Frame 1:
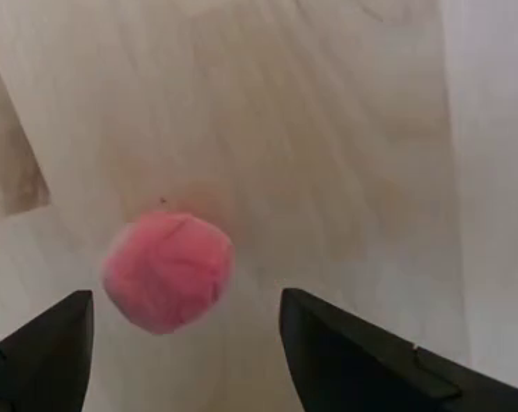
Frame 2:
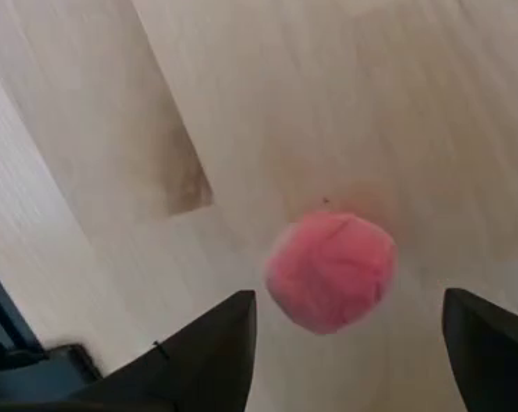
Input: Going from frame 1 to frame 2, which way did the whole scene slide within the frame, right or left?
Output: Right.
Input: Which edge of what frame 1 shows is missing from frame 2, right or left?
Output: Right.
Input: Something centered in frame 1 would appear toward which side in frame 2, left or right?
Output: Right.
